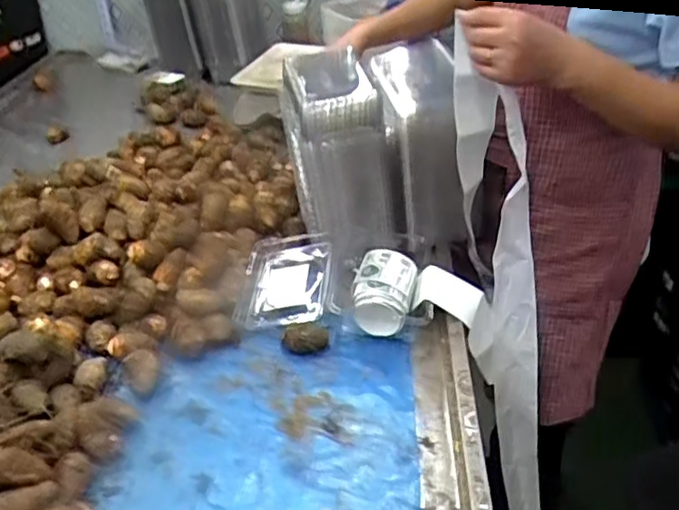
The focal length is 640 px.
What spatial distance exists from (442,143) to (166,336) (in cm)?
43.9

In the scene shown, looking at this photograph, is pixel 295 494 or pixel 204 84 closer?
pixel 295 494

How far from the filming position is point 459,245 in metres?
1.064

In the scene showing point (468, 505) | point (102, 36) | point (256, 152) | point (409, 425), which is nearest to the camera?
point (468, 505)

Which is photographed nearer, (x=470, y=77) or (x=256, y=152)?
(x=470, y=77)

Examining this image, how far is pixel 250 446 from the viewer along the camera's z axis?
69.9 centimetres

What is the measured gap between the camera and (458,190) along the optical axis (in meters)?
0.950

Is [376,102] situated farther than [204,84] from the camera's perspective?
No

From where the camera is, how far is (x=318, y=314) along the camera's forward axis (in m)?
0.823

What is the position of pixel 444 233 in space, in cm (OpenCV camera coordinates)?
(17.0, -3.4, 104.1)

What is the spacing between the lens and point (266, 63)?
1379 millimetres

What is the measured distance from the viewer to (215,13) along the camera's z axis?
1.519 meters

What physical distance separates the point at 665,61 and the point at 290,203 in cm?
57.0

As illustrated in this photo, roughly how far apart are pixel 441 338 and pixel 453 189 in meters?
0.244

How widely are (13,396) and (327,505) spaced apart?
0.358 metres

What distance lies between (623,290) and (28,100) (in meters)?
1.529

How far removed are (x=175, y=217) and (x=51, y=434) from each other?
1.225 feet

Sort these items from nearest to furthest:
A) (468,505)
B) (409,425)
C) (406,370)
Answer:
1. (468,505)
2. (409,425)
3. (406,370)

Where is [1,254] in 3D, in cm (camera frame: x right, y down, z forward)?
(-49.0, -0.1, 93.3)

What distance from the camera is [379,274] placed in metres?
0.820

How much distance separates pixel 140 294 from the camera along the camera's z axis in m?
0.838

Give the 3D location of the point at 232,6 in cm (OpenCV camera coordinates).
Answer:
(-26.0, -60.2, 156.3)

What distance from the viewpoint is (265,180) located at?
1124mm
